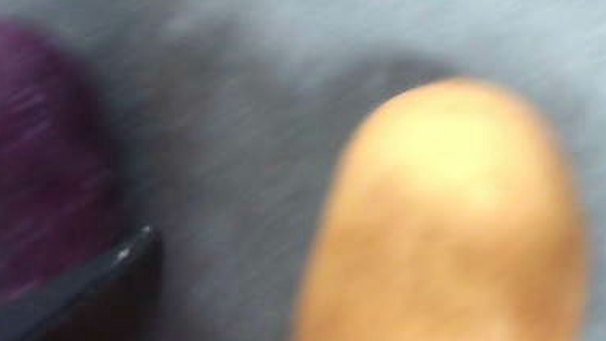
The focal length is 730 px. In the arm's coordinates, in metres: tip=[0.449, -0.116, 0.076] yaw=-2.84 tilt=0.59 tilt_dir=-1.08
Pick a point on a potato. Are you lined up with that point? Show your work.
Potato: at (441, 277)
Going straight down, the gripper lands at: (410, 249)
Error right in the image ≈ 0.006 m
Error up in the image ≈ -0.005 m
Image right, in the arm's axes = (cos(yaw), sin(yaw)) = (cos(-2.84), sin(-2.84)) = (-0.955, -0.297)
Image up, in the arm's axes = (-sin(yaw), cos(yaw)) = (0.297, -0.955)
Move = error right × image right + error up × image up = 0.006 × (-0.955, -0.297) + (-0.005) × (0.297, -0.955) = (-0.007, 0.003) m
Goal = tip + move = (0.449, -0.116) + (-0.007, 0.003) = (0.442, -0.113) m
Distance to move = √((-0.007)² + 0.003²) = 0.008 m
Lined up (within 0.02 m)? 0.008 < 0.02, so yes
